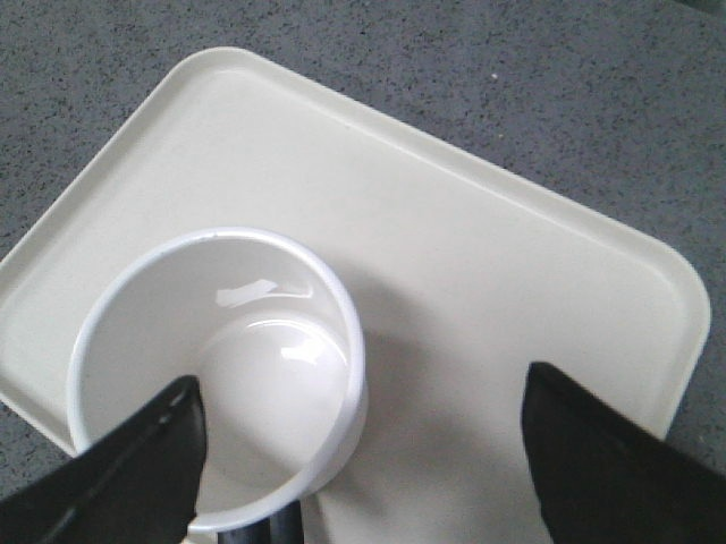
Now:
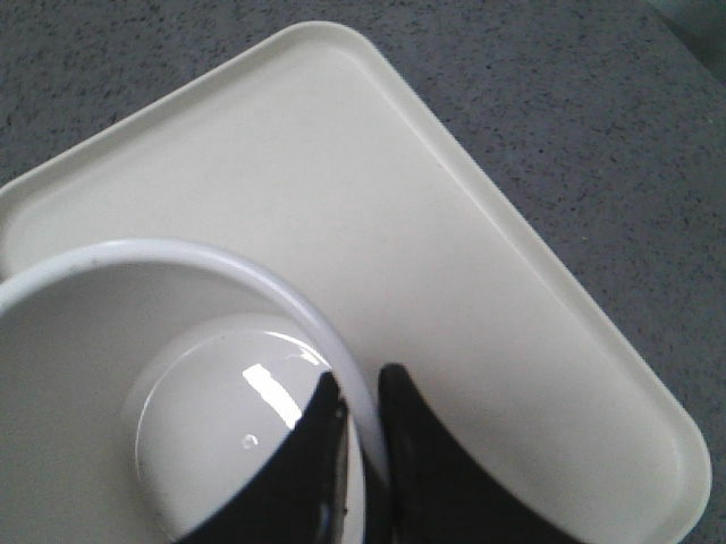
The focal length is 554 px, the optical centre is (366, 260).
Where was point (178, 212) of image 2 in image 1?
[133, 255]
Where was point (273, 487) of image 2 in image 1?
on the gripper
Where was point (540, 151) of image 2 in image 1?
[433, 81]
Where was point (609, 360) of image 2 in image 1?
[564, 228]
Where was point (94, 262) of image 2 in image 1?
moved
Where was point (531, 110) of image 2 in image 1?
[413, 51]
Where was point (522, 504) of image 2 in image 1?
on the gripper
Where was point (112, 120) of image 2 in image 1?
[54, 204]
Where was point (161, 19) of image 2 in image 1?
[70, 108]
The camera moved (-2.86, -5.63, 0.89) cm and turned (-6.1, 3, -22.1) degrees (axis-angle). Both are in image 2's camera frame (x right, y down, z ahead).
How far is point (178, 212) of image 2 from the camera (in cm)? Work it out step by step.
Same point in image 1: (133, 255)
Lens distortion: small
Without the rotation = (133, 255) rotated by (6.1, -3, 22.1) degrees = (126, 100)
Parallax in y = 100 - 212 = -112 px
Pixels from centre = 100 - 260 = -160 px
Depth = (focal length * move down - pixels from centre * move ahead) / parallax = (554 * (-5.63) - (-160) * 0.89) / (-112) = (-3119.02 - (-142.4)) / (-112) = -2976.62 / (-112) = 26.6 cm
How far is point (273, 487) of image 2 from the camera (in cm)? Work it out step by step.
Same point in image 1: it moves with the camera, so can't triangulate
Depth by eye ~ 7.3 cm
